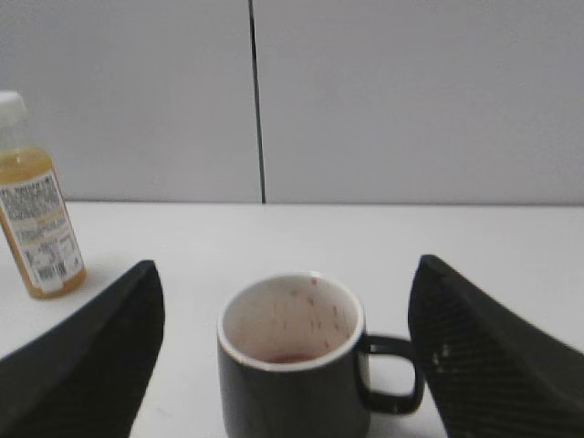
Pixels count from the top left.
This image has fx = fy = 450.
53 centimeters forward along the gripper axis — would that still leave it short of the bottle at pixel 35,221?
no
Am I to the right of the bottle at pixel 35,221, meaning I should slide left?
yes
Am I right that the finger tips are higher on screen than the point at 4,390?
yes
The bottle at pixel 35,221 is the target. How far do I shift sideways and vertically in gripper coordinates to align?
left by 20.2 centimeters, down by 9.2 centimeters
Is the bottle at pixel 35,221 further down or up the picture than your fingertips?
up
